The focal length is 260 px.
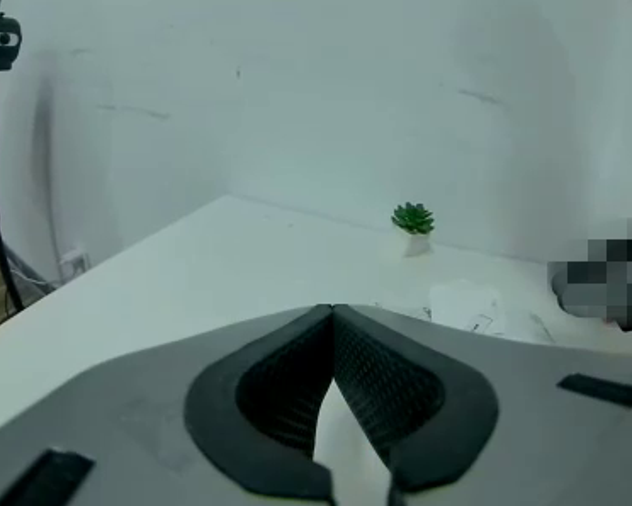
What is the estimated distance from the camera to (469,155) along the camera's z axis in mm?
409

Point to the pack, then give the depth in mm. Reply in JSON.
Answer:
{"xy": [471, 306], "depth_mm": 244}

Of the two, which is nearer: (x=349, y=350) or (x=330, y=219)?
(x=349, y=350)

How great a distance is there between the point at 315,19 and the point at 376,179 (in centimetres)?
32.7

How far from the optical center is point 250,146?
46.7 cm

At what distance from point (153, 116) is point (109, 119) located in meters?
0.16

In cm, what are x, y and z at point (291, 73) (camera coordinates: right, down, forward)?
(-4.9, -32.5, 39.2)

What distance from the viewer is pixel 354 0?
0.31m

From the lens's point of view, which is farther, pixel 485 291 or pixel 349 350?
pixel 485 291

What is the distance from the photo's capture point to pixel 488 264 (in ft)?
1.48

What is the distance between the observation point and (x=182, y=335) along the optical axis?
20.9cm

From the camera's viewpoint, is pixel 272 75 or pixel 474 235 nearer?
pixel 272 75

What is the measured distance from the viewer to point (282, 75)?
15.58 inches

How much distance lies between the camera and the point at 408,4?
0.30 metres

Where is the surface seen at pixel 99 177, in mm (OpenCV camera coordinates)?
(-597, -170, 566)

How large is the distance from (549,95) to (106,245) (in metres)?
1.17

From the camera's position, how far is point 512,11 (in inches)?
10.42

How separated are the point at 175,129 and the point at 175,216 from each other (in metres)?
0.20
